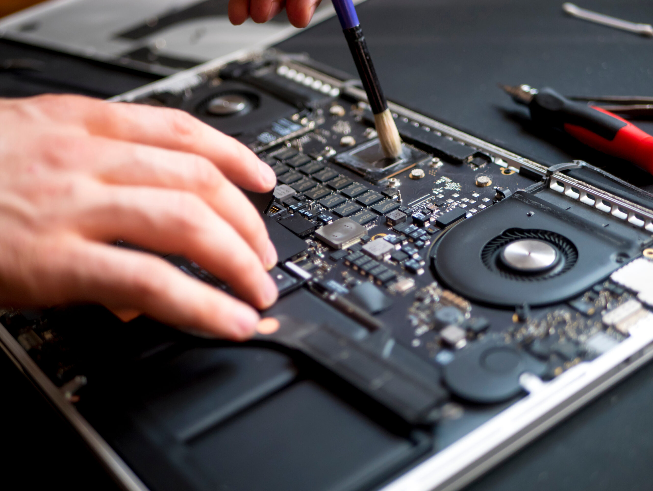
Q1. Teleop here, how wide is the black ferrule of brush at (365,69) so I can set the jaws?
A1. 0.007 m

Q2. Width across the brush bristles at (388,134), please.
A2. 0.008 m

Q3. Give the true size of the brush bristles at (388,134) along its longest axis.
1) 0.063 m 2) 0.019 m 3) 0.035 m
A3. 2) 0.019 m

Q4. Find the depth of the black ferrule of brush at (365,69).
1) 0.183 m 2) 0.086 m 3) 0.389 m 4) 0.040 m
A4. 3) 0.389 m

Q5. Checking: how far is the black ferrule of brush at (365,69) from the round silver component at (529,255)?
1) 0.058 m 2) 0.120 m
A5. 2) 0.120 m

Q6. Give an estimate of the overall length of the cooling fan at (527,254).
1) 0.071 m 2) 0.147 m 3) 0.102 m 4) 0.049 m
A6. 1) 0.071 m

Q7. Estimate depth: the cooling fan at (527,254).
1) 0.314 m 2) 0.501 m 3) 0.124 m 4) 0.197 m
A7. 1) 0.314 m

